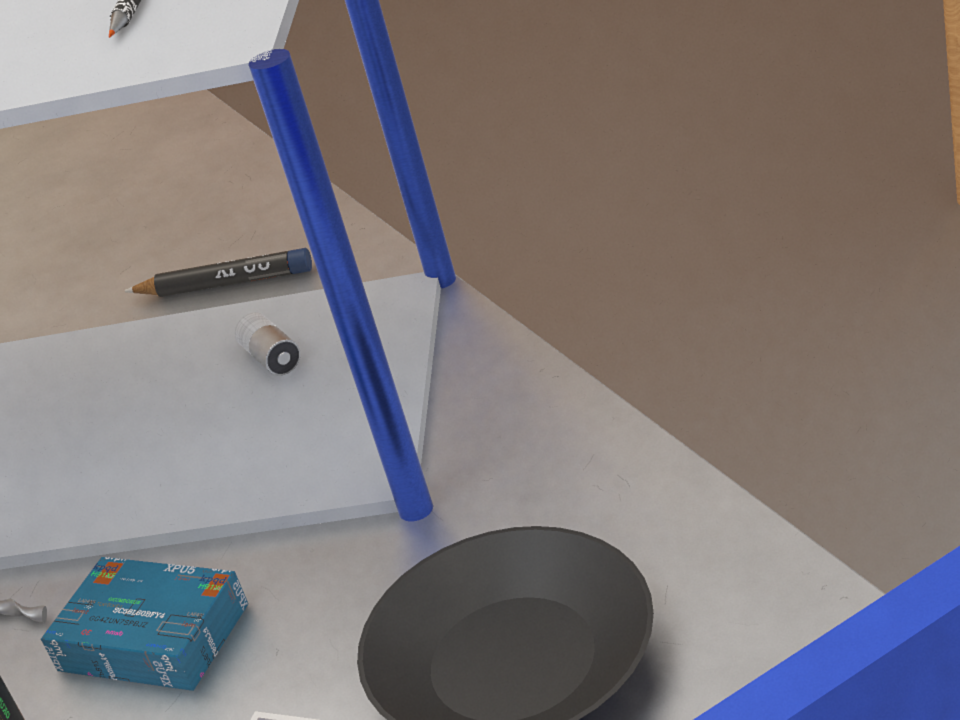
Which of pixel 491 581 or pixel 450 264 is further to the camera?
pixel 450 264

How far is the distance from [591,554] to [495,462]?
133mm

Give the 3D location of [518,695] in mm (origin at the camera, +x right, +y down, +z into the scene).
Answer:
(20, 170, 846)

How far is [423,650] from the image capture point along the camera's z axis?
2.899 ft

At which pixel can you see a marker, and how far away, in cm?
(226, 273), 124.1 cm

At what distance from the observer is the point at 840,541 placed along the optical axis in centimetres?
188.8

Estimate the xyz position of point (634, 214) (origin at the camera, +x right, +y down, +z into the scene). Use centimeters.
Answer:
(23.7, -22.3, 255.9)

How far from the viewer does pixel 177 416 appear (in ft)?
3.64

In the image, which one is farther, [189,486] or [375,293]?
[375,293]

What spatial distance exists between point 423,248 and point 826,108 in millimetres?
1671

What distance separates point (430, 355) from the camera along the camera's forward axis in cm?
110.8

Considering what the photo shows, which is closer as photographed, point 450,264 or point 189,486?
point 189,486

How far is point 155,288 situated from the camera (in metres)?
1.25

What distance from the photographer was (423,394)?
3.500ft

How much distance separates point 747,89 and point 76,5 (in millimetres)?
1993

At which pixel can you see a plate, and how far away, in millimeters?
[507, 629], 886 millimeters

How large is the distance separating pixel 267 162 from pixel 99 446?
0.38 m

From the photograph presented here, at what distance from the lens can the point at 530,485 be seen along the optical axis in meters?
0.98

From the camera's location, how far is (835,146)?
2588 mm
